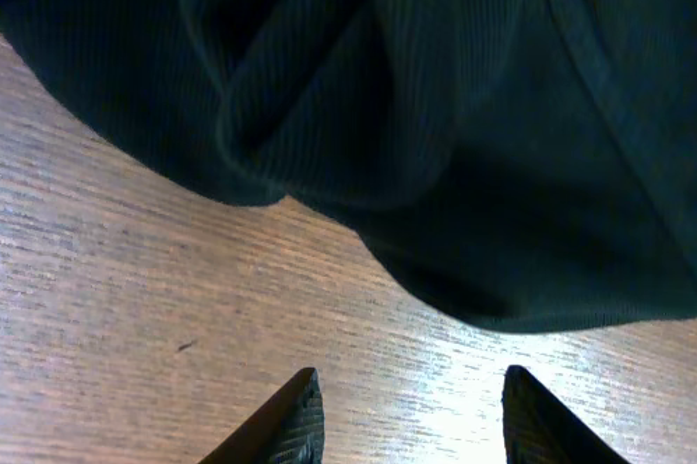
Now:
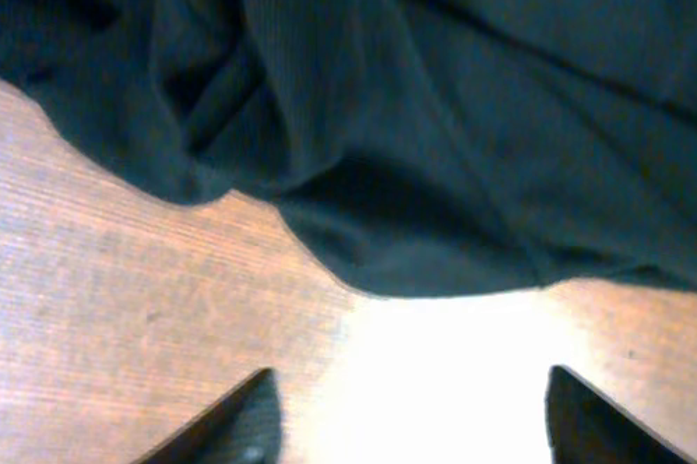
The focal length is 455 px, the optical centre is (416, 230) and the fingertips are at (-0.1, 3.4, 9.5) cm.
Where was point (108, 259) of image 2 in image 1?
[124, 269]
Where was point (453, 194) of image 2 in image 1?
[598, 196]
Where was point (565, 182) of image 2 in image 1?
out of view
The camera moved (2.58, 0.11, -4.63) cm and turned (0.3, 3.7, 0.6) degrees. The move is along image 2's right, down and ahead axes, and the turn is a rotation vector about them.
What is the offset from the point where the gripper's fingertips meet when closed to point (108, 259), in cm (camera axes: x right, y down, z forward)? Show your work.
In image 1: (124, 269)
Lens distortion: small
Without the rotation = (124, 269) rotated by (-0.3, -3.7, -0.6) degrees = (81, 277)
Disparity in x = 81 - 108 = -27 px
Pixels from centre = 81 - 416 = -335 px
Depth = (focal length × move right - pixels from centre × move ahead) / disparity = (455 × 2.58 - (-335) × (-4.63)) / (-27) = (1173.9 - 1551.05) / (-27) = -377.15 / (-27) = 14.0 cm
Right of the camera ≈ -9.6 cm
Down from the camera ≈ 0.9 cm
Offset = (right, down, depth) - fingertips = (-9.6, 0.9, 14.0) - (-0.1, 3.4, 9.5) = (-9.5, -2.5, 4.5) cm
Between the fingers? no
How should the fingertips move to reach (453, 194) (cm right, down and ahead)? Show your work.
In image 1: (598, 196)
Lens distortion: small
Without the rotation = (598, 196) rotated by (-0.3, -3.7, -0.6) degrees = (564, 197)
Disparity in x = 564 - 453 = 111 px
Pixels from centre = 564 - 416 = 148 px
Depth = (focal length × move right - pixels from centre × move ahead) / disparity = (455 × 2.58 - 148 × (-4.63)) / 111 = (1173.9 - (-685.24)) / 111 = 1859.14 / 111 = 16.7 cm
Right of the camera = (x - centre x) × depth / focal length = (453 - 416) × 16.7 / 455 = 1.4 cm
Down from the camera = (y - centre y) × depth / focal length = (194 - 230) × 16.7 / 455 = -1.3 cm
Offset = (right, down, depth) - fingertips = (1.4, -1.3, 16.7) - (-0.1, 3.4, 9.5) = (1.5, -4.7, 7.2) cm
Between the fingers? no
